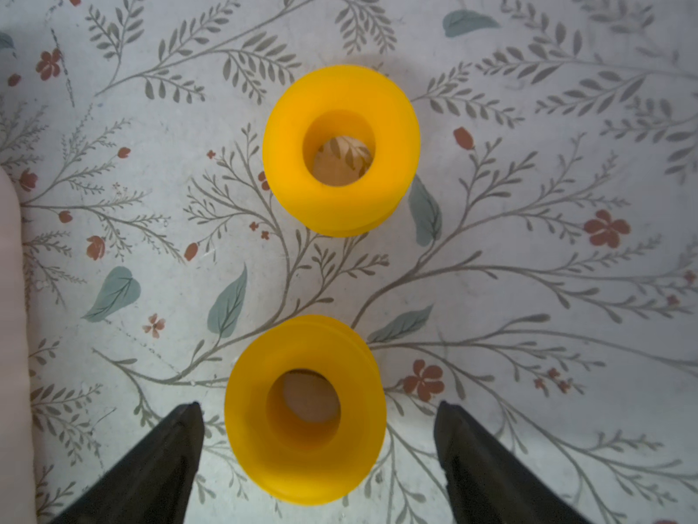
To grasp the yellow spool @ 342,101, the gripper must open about 6 cm.
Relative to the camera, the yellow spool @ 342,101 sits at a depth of 11 cm.
